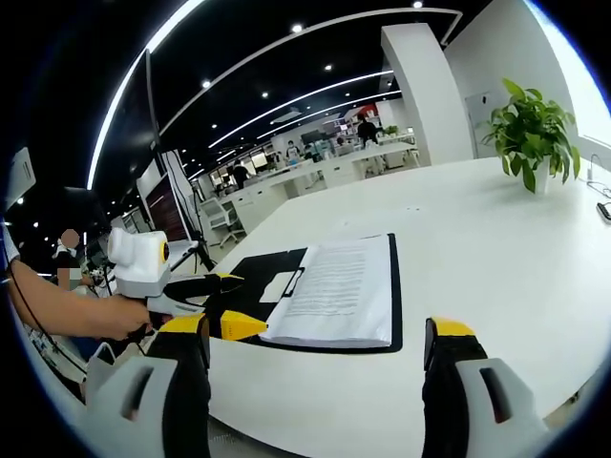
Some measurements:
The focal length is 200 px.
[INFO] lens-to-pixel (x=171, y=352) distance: 8.2 cm
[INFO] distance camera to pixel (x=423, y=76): 174.7 cm
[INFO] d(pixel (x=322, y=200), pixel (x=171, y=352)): 94.8 cm
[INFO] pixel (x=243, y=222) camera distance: 290.2 cm
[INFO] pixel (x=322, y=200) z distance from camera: 99.2 cm
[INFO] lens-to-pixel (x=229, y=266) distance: 64.8 cm
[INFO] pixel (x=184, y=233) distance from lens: 53.9 cm
